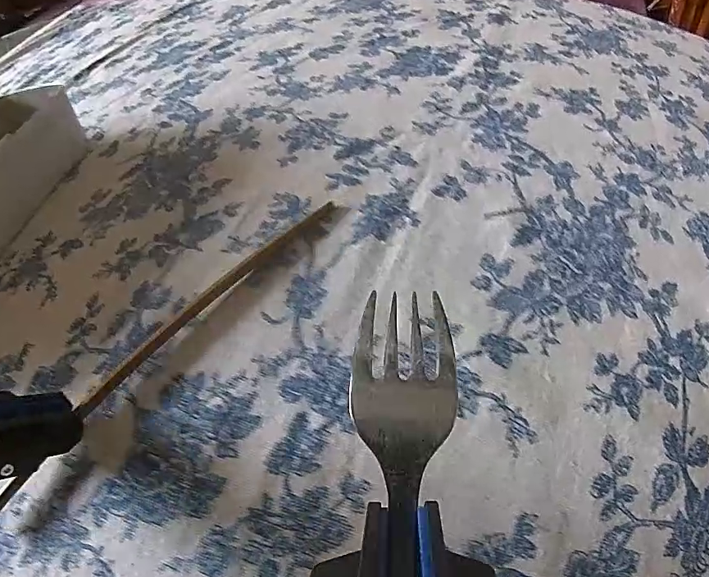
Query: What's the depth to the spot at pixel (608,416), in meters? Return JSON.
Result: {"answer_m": 0.161}
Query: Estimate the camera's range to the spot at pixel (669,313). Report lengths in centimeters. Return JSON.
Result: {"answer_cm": 18.9}
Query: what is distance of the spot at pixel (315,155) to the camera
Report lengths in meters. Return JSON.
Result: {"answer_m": 0.274}
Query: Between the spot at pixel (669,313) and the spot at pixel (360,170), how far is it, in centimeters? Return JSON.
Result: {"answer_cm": 16.5}
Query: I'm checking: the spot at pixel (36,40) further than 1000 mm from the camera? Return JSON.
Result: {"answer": false}
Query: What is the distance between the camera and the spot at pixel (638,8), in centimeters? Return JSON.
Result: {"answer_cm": 78.5}
